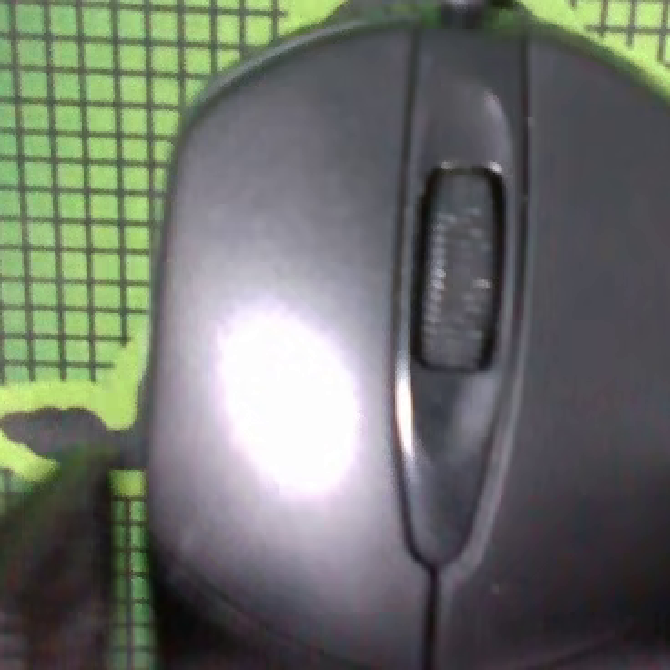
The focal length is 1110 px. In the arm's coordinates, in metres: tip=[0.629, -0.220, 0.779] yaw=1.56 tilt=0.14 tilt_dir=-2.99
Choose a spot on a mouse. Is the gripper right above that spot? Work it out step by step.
Mouse: pixel (437, 379)
Going straight down, the gripper lands at: (408, 512)
Error right in the image ~ 0.002 m
Error up in the image ~ 0.021 m
Image right, in the arm's axes = (cos(yaw), sin(yaw)) = (cos(1.56), sin(1.56)) = (0.011, 1.000)
Image up, in the arm's axes = (-sin(yaw), cos(yaw)) = (-1.000, 0.011)
Move = error right * image right + error up * image up = 0.002 * (0.011, 1.000) + 0.021 * (-1.000, 0.011) = (-0.021, 0.002) m
New position = tip + move = (0.629, -0.220) + (-0.021, 0.002) = (0.608, -0.218) m
Length of the move = sqrt((-0.021)**2 + 0.002**2) = 0.021 m
Lined up (within 0.02 m)? 0.021 >= 0.02, so no
